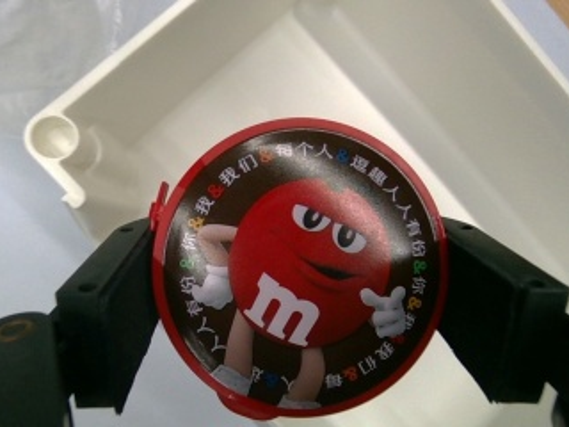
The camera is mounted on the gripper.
the round candy tub at <297, 281> z distance from camera (millimetres) = 81
the surface at <16, 244> / the surface at <304, 47> distance (millimetres) = 205
range to the surface at <130, 73> (millimetres) = 154
